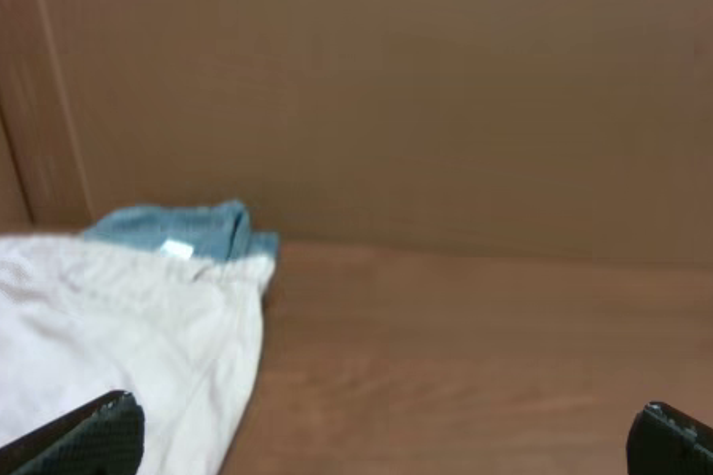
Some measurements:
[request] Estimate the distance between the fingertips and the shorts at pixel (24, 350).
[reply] 0.375 m
